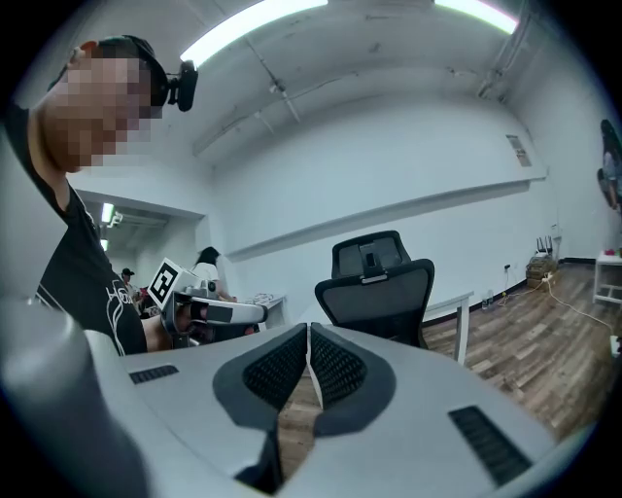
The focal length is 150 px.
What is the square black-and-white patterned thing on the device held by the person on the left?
It is a fiducial marker, the kind a camera can track.
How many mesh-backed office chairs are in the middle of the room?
Just one
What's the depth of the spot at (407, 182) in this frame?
1.27 metres
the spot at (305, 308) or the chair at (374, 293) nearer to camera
the chair at (374, 293)
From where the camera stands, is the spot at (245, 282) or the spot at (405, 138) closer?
the spot at (405, 138)
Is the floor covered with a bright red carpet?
No, the floor has a brown wood-plank look.
